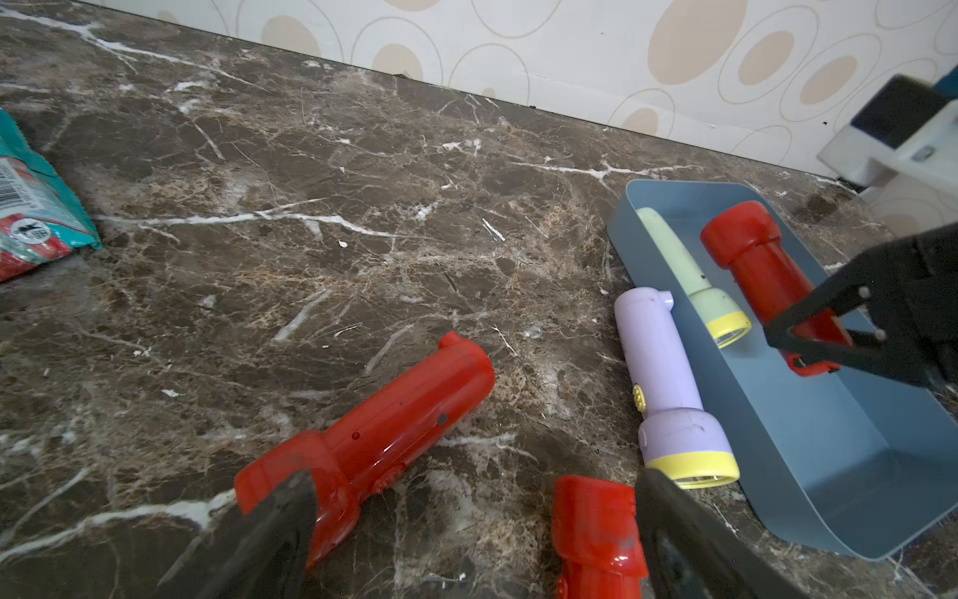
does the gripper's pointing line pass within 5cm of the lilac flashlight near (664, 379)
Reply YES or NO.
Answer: NO
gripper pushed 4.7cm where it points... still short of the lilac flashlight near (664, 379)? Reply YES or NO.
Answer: YES
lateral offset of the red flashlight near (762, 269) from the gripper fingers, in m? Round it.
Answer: 0.21 to the right
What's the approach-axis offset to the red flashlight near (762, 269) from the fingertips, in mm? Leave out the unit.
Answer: 164
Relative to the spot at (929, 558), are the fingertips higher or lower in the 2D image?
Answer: higher
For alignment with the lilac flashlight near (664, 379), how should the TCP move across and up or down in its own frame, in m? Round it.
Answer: 0.12 to the right and 0.05 down
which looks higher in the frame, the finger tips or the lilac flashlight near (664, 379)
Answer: the lilac flashlight near (664, 379)
